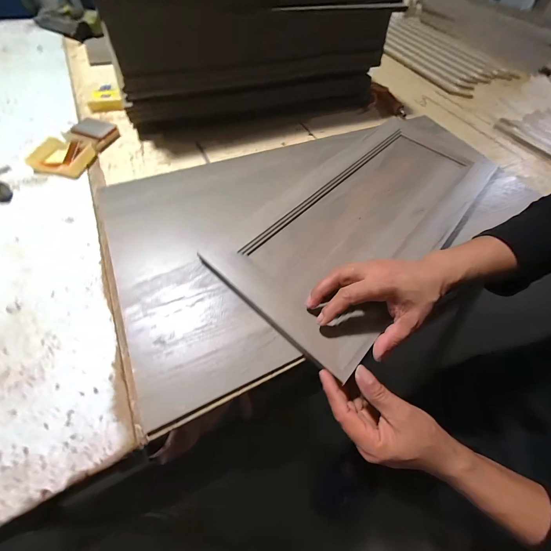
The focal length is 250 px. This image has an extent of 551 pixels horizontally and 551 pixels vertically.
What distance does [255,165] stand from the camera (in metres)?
0.457

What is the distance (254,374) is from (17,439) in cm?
22.1

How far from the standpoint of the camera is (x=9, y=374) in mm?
254

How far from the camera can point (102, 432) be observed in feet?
0.771

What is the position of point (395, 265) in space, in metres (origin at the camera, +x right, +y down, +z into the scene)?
(0.137, -0.012, 0.284)

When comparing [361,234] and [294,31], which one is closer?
[361,234]

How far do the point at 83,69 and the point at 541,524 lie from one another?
1.034 metres

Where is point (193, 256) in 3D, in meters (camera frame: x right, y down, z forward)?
(-0.112, -0.026, 0.341)

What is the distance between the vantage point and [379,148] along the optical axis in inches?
19.32

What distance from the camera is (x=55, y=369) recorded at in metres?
0.259

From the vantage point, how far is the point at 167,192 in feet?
1.313

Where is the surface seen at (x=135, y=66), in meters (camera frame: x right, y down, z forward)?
(-0.218, -0.327, 0.389)

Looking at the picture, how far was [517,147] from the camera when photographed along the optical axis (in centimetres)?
55.7

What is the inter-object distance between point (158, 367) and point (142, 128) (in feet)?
1.459

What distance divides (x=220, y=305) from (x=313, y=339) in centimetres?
11.9

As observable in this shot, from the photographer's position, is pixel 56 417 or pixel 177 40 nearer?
pixel 56 417

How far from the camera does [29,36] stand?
25.88 inches

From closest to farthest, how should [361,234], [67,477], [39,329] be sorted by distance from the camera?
1. [67,477]
2. [39,329]
3. [361,234]

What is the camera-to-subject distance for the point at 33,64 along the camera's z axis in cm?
59.0

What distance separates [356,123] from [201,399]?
0.631m

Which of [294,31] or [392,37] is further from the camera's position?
[392,37]

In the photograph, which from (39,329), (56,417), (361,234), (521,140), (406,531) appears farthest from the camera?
(406,531)

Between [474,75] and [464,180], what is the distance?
22.23 inches
